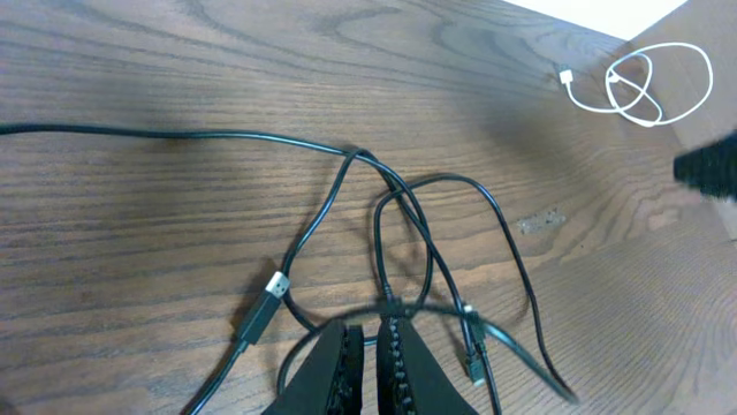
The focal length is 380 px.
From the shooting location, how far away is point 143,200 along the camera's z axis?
0.659 ft

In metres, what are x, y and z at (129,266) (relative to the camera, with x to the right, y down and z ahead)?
(-0.122, 0.030, 0.187)

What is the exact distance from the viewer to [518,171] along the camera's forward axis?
0.387 metres

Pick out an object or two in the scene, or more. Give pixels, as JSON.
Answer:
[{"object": "black cable", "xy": [230, 135]}, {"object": "white cable", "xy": [645, 80]}]

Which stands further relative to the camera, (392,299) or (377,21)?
(377,21)

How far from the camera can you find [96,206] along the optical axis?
0.618 ft

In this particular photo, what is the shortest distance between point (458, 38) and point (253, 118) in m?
0.275

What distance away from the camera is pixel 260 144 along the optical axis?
0.248 m

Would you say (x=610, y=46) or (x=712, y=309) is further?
(x=610, y=46)

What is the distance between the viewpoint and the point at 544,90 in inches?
18.86

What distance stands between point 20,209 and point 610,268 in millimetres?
497

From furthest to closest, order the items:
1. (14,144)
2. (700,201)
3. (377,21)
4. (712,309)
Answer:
(700,201) > (712,309) > (377,21) > (14,144)

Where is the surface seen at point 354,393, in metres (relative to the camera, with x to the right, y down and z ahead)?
(-0.003, 0.038, 0.075)

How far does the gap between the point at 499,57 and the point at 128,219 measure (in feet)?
1.392

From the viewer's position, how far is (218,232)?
0.705ft

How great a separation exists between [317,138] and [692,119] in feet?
2.416

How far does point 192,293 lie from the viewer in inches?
7.76

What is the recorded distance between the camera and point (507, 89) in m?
0.433
